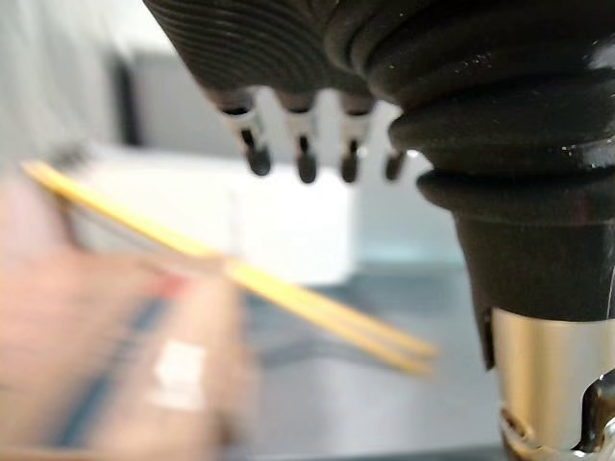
pixel column 387, row 83 distance from viewpoint: 63 millimeters.
which farther pixel column 239, row 103 vs pixel column 501, row 289: Pixel column 239, row 103.
pixel column 174, row 17 depth: 71 millimeters.
dist pixel column 239, row 103 to pixel column 501, row 289: 100 millimeters.
